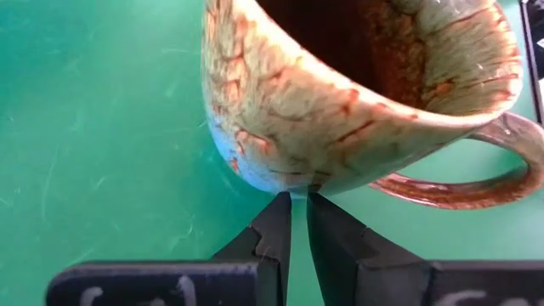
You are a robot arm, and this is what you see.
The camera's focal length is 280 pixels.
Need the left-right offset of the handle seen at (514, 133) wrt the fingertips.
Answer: Probably 6.4 cm right.
